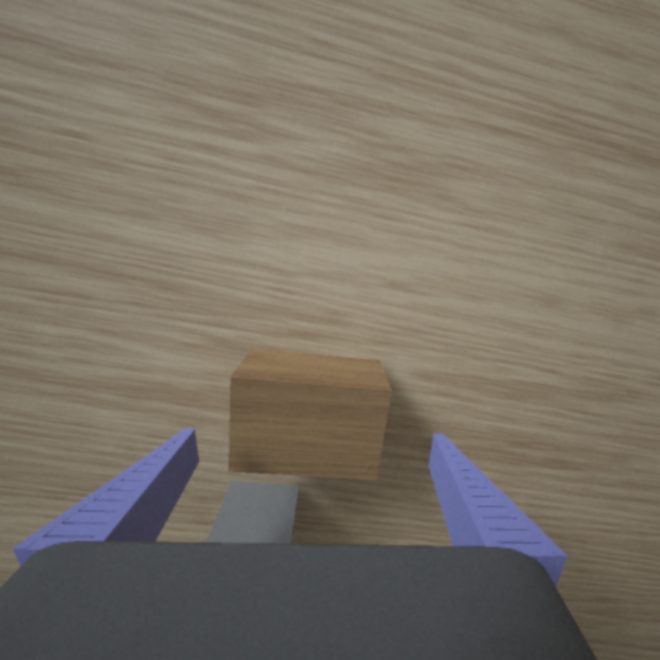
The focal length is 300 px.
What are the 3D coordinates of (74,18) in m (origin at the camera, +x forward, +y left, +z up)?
(0.129, 0.105, 0.130)

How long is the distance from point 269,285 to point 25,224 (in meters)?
0.118

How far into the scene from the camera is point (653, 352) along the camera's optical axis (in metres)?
0.169

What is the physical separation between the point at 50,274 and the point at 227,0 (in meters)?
0.151

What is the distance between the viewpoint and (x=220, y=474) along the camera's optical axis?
0.648ft

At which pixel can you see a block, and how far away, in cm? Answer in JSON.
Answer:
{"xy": [307, 415], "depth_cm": 14.3}

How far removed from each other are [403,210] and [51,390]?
21.5cm

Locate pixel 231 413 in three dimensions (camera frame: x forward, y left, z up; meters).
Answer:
(0.143, 0.043, -0.038)

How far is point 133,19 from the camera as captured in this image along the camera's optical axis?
0.421ft

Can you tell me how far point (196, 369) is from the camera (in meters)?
0.176

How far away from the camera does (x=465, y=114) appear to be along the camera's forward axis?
0.134 meters

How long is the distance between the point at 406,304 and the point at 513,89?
112 mm

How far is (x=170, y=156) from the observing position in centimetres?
14.4

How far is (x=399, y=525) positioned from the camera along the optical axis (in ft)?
0.686

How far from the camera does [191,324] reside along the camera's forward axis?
0.168 metres
